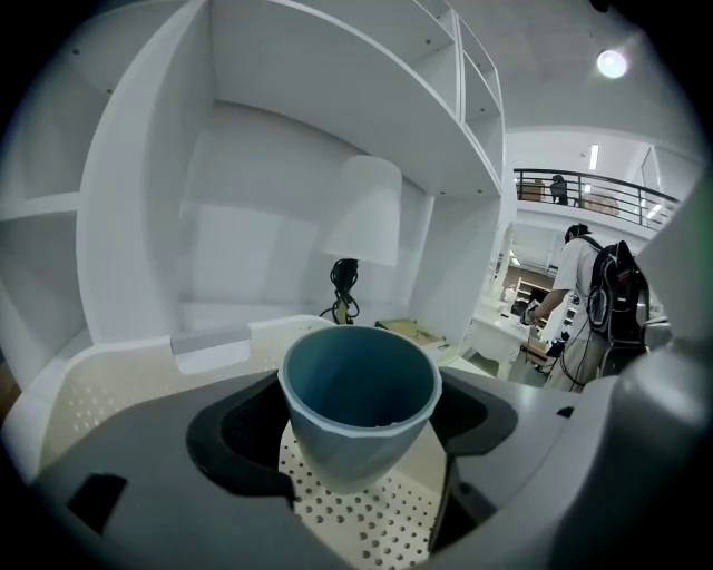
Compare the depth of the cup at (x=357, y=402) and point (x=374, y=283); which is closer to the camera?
I'd say the cup at (x=357, y=402).

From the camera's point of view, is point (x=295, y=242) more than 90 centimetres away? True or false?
False.

